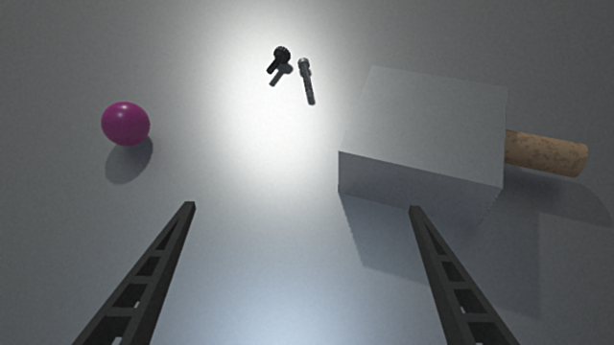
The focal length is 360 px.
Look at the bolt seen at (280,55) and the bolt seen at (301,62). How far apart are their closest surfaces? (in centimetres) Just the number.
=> 0.8
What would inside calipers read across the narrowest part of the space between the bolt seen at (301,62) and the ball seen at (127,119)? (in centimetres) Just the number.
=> 10.9
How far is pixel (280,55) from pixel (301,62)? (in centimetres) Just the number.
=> 1.9
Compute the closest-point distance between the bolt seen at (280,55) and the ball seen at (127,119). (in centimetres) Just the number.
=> 9.2
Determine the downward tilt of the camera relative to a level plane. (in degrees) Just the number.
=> 53
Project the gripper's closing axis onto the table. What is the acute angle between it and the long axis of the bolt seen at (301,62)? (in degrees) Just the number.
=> 82
